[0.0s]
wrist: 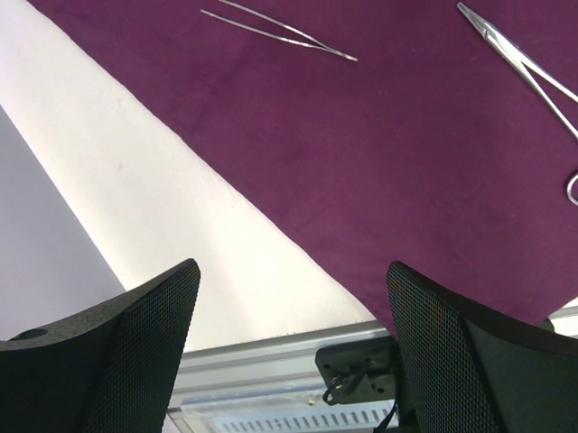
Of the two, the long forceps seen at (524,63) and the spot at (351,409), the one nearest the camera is the long forceps seen at (524,63).
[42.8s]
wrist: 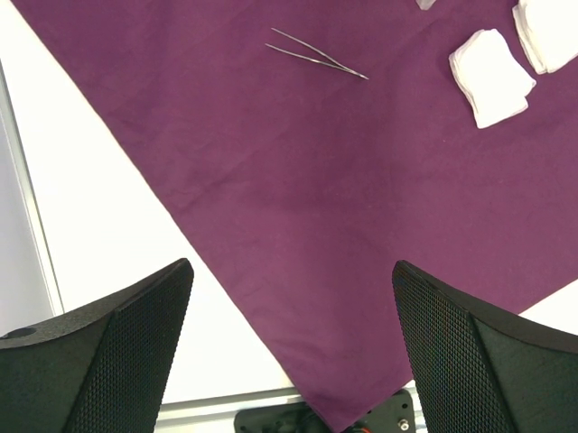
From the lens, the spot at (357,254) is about 36 centimeters away.
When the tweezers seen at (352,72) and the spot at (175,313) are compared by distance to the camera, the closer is the spot at (175,313).
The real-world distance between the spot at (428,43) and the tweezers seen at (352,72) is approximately 8 centimeters.
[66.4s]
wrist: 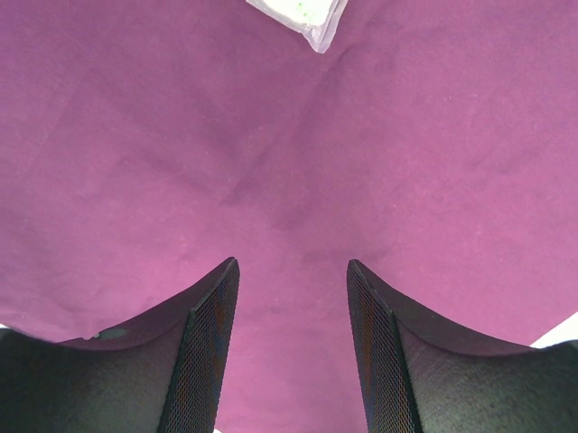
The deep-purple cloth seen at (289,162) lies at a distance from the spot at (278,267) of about 8 centimeters.
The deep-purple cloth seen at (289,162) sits 24 centimeters from the camera.
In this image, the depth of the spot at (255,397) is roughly 33 centimeters.
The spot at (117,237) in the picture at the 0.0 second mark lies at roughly 32 centimeters from the camera.
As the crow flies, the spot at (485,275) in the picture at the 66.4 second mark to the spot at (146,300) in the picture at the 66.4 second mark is 27 centimeters.
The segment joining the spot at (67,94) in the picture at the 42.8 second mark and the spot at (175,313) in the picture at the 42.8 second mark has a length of 31 centimeters.
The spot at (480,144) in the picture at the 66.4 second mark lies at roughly 24 centimeters from the camera.
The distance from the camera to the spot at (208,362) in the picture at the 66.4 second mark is 10 centimeters.
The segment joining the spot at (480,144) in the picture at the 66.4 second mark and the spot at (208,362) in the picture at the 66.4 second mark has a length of 23 centimeters.
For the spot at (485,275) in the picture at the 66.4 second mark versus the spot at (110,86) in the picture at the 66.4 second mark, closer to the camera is the spot at (110,86) in the picture at the 66.4 second mark.
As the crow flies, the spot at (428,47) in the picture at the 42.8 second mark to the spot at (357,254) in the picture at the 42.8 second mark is 21 centimeters.
